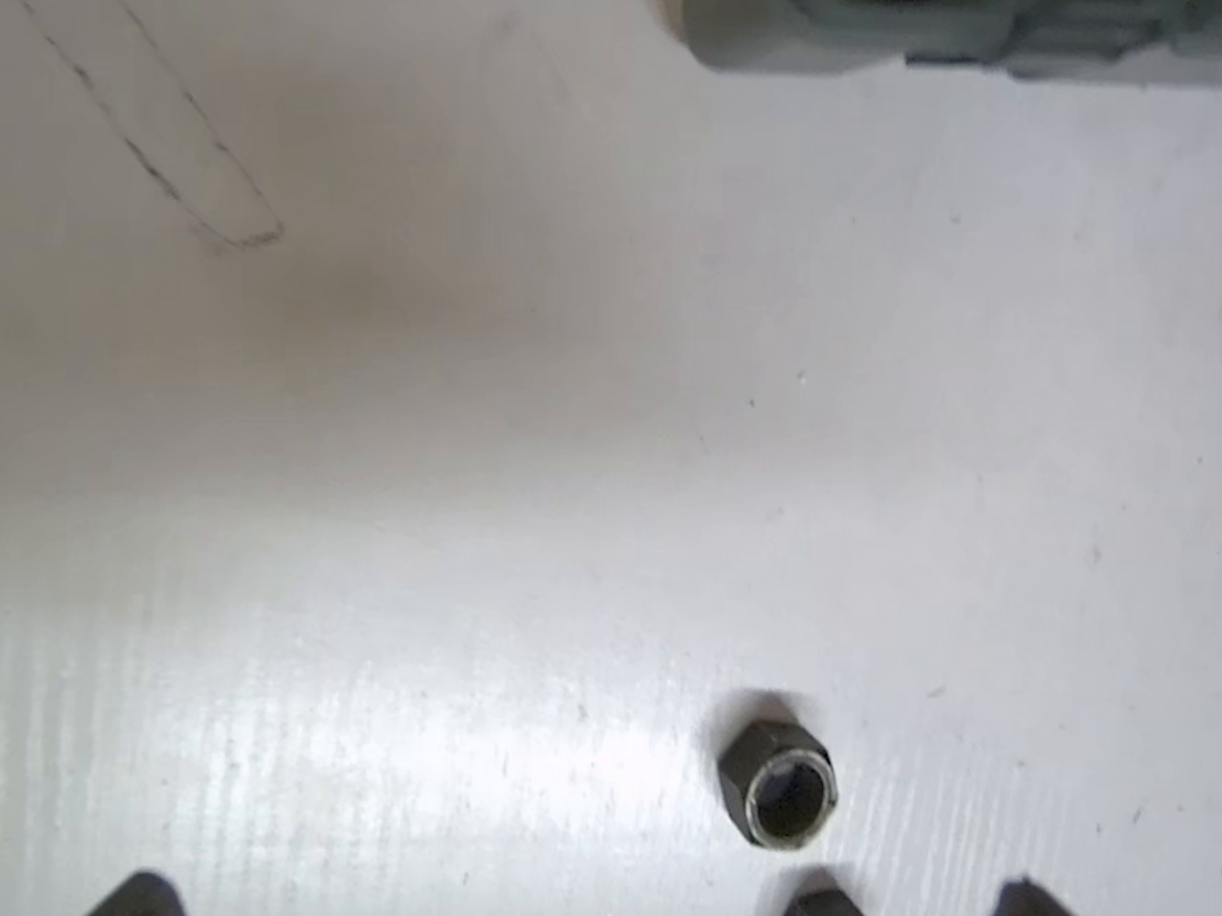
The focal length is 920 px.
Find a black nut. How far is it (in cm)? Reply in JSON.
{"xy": [777, 778], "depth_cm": 18.4}
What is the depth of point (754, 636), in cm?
18.6
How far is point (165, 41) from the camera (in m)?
0.141
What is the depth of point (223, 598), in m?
0.155
